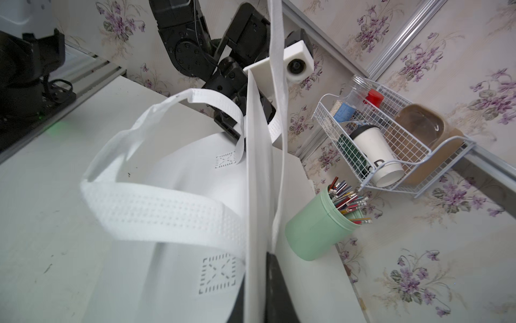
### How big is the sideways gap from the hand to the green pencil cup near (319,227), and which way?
Right: 12.8 centimetres.

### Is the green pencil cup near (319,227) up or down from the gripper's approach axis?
Down.

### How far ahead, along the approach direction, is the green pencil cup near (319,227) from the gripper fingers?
22.9 centimetres.

